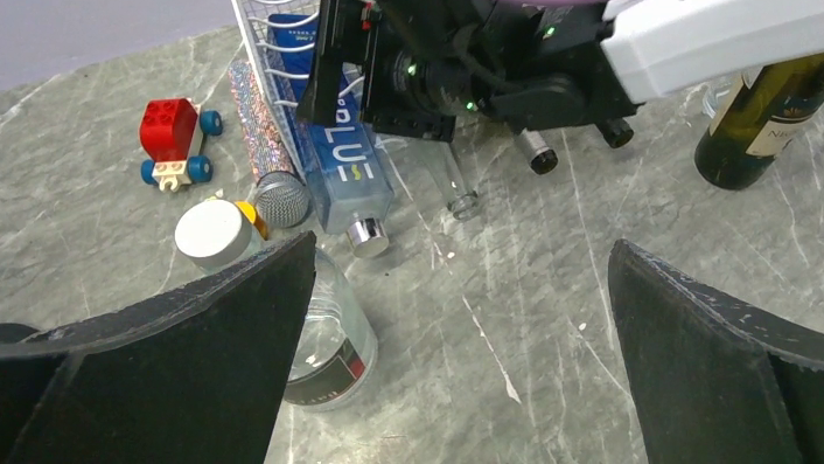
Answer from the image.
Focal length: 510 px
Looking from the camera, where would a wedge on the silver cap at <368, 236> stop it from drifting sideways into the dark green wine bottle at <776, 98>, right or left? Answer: right
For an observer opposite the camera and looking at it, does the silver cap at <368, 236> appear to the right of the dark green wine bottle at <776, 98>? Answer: yes
